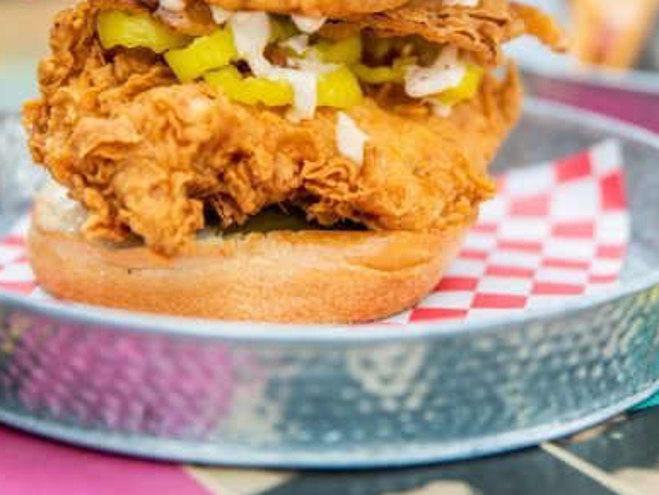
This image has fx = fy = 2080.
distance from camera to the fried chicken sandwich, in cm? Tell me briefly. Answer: 49.1 cm from the camera.
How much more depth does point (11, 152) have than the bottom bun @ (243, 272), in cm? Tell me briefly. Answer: by 10.5 cm
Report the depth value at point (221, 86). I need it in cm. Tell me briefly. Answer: The depth is 48.0 cm.
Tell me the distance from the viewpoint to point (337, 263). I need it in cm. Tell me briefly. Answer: That's 48.1 cm.
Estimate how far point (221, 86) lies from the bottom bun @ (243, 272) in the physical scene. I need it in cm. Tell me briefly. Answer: I get 4.3 cm.
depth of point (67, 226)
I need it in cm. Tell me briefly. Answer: 49.0 cm.
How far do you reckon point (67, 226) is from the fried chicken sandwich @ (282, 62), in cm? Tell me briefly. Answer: ~6.4 cm
